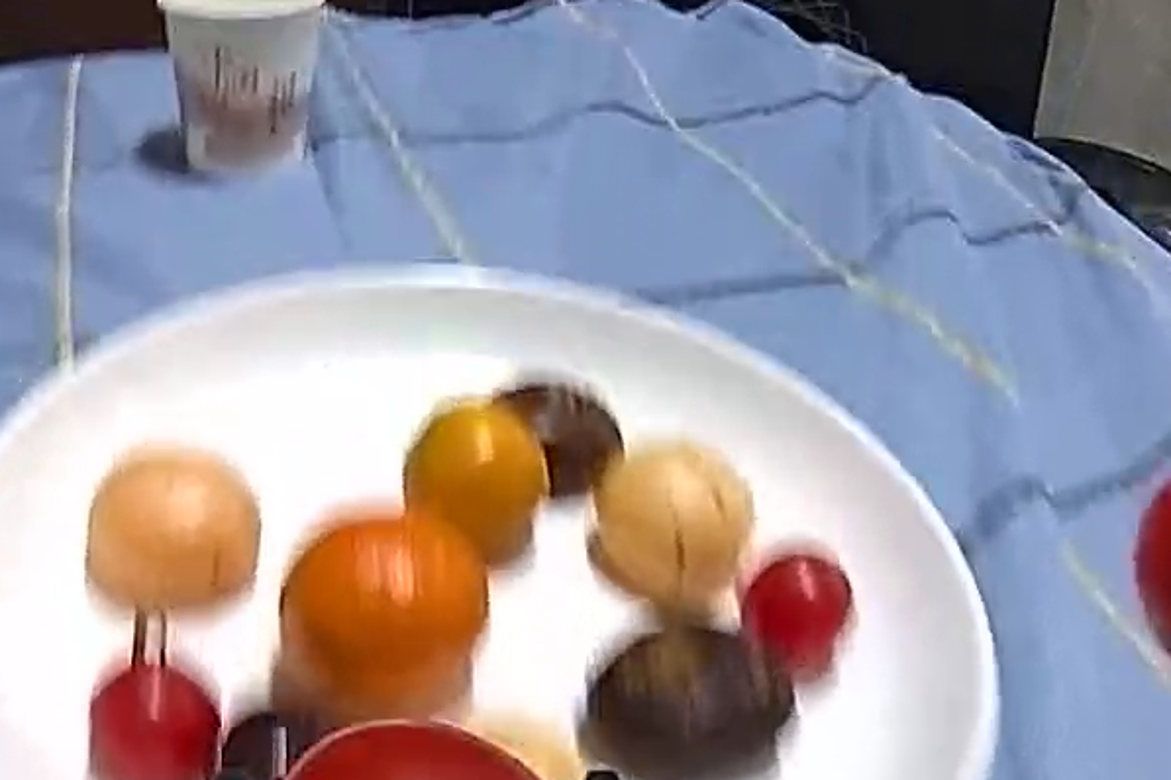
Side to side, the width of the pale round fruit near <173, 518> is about 1.7 inches.
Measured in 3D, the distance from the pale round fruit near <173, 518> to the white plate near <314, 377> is 3.6 inches.
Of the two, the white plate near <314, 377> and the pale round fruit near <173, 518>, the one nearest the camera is the pale round fruit.
